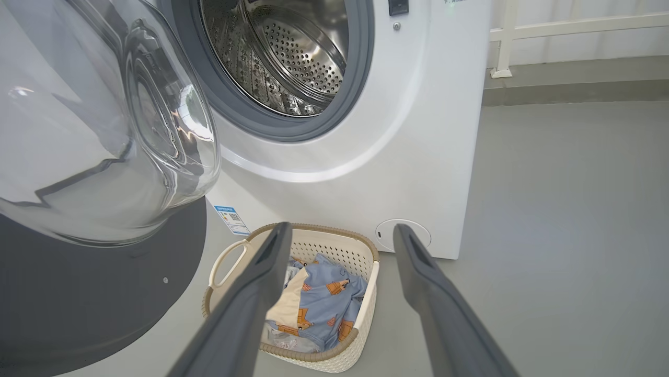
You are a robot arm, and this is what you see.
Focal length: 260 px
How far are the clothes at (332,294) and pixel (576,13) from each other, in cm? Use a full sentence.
Measured in 3D, the distance from the clothes at (332,294) to pixel (576,13) is 121.2 cm.
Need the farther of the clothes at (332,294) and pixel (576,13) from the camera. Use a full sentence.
Comparing pixel (576,13) and the clothes at (332,294), the more distant object is pixel (576,13).
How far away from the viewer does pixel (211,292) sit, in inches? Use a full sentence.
Relative to the camera, pixel (211,292) sits at a depth of 17.2 in.
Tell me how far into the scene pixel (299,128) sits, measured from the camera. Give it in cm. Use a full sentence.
The z-distance from the camera to pixel (299,128) is 43.5 cm.
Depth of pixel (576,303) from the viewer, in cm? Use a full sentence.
Pixel (576,303) sits 41.1 cm from the camera.
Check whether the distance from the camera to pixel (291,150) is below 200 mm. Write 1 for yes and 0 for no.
0
